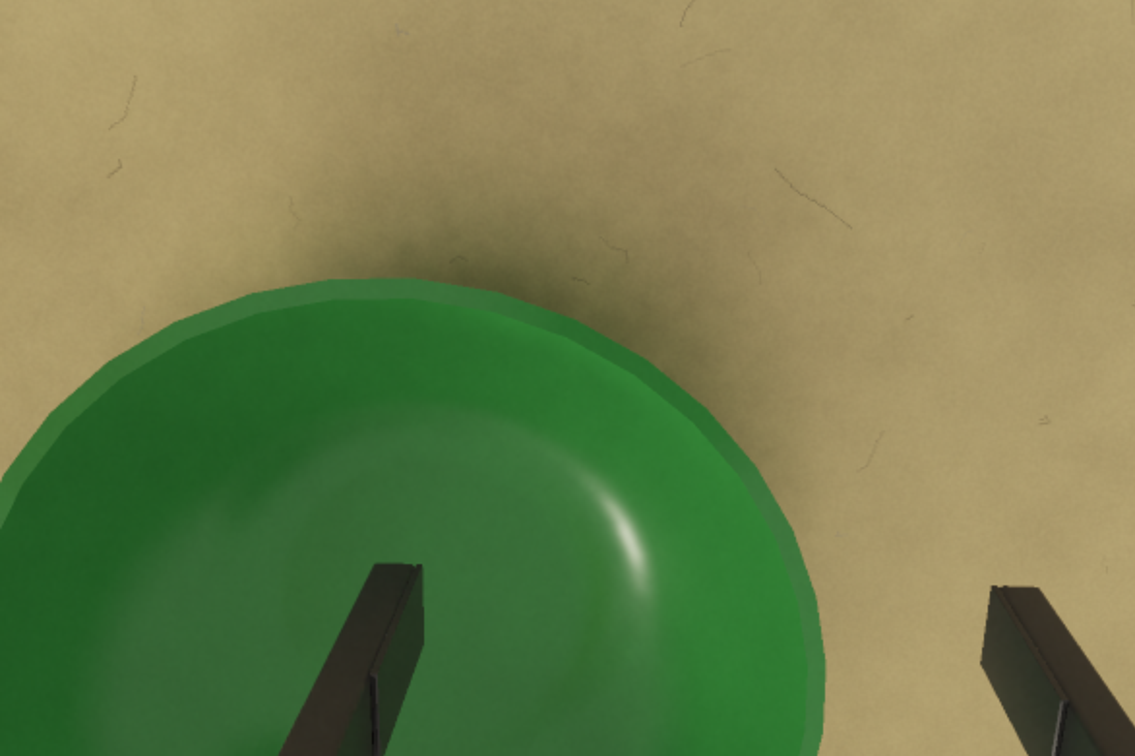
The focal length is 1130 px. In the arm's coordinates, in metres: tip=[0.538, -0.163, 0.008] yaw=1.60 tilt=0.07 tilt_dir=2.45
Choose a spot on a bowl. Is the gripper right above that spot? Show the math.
Bowl: at (345, 460)
Spot straight below the gripper: (675, 485)
Error right in the image ≈ -0.060 m
Error up in the image ≈ -0.001 m
Image right, in the arm's axes = (cos(yaw), sin(yaw)) = (cos(1.60), sin(1.60)) = (-0.029, 1.000)
Image up, in the arm's axes = (-sin(yaw), cos(yaw)) = (-1.000, -0.029)
Move = error right × image right + error up × image up = -0.060 × (-0.029, 1.000) + (-0.001) × (-1.000, -0.029) = (0.003, -0.060) m
Target = tip + move = (0.538, -0.163) + (0.003, -0.060) = (0.541, -0.223) m
Distance to move = √(0.003² + (-0.060)²) = 0.060 m
Lined up (within 0.02 m)? 0.060 ≥ 0.02, so no
